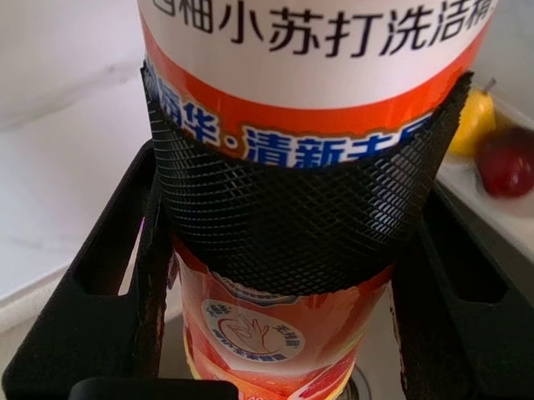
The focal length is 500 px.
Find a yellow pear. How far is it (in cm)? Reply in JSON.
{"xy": [478, 122], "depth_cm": 63.8}
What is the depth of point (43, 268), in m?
0.57
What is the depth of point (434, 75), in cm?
6.7
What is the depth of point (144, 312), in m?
0.09
